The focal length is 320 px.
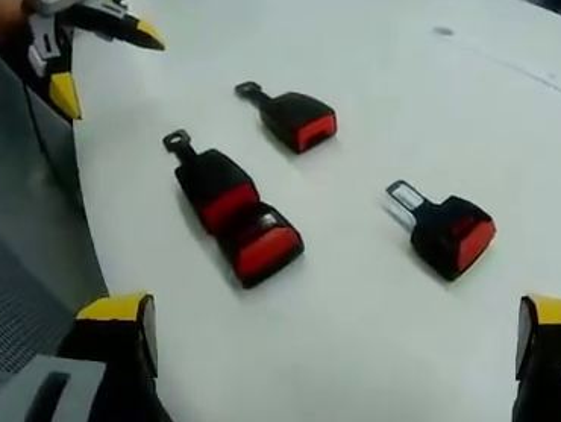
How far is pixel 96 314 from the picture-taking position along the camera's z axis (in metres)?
0.095

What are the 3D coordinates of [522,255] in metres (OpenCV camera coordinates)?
(0.197, 0.045, 0.211)

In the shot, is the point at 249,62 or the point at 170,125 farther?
the point at 249,62

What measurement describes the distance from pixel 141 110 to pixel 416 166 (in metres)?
0.371

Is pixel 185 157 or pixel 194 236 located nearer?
pixel 194 236

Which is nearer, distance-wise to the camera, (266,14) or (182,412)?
(182,412)

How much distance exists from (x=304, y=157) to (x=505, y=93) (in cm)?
33.5

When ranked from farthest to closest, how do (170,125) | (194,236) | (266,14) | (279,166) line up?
1. (266,14)
2. (170,125)
3. (279,166)
4. (194,236)

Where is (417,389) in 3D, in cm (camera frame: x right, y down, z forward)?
(8.1, 11.6, 16.8)

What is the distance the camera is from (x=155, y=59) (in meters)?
0.536

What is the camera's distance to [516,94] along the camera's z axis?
0.367 m

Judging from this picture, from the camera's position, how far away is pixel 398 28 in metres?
0.542

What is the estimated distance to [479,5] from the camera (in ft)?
2.136

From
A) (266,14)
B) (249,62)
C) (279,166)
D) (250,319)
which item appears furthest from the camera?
(266,14)

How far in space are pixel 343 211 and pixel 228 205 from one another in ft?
0.312

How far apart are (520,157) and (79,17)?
53.1 cm

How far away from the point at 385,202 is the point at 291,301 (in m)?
0.119

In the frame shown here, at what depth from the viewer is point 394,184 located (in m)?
0.276

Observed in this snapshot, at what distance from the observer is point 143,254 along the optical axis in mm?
259

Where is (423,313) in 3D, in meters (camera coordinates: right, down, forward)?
(0.096, 0.074, 0.200)

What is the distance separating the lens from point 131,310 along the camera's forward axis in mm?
100

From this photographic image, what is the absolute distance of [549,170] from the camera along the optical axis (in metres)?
0.263

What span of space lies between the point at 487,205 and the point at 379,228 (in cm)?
10.8
